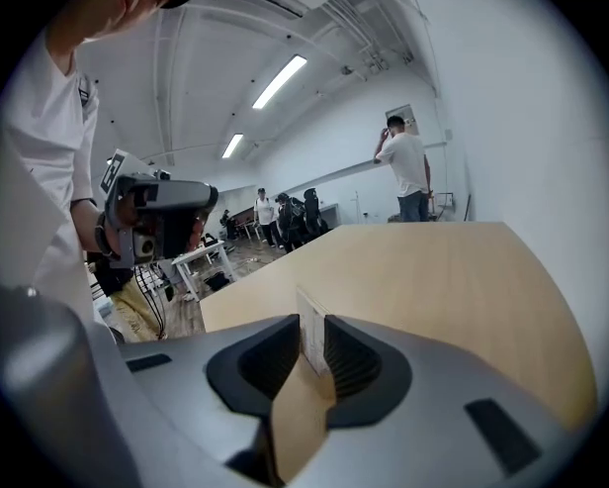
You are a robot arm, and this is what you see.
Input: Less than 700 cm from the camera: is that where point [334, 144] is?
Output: yes
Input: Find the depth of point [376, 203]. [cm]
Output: Around 279.6 cm.
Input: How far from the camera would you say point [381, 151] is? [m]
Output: It's roughly 1.214 m from the lens.
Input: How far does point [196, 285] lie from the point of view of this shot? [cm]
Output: 283.5 cm.
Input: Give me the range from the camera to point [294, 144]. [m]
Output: About 3.482 m.
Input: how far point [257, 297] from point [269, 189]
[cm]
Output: ~525.9 cm
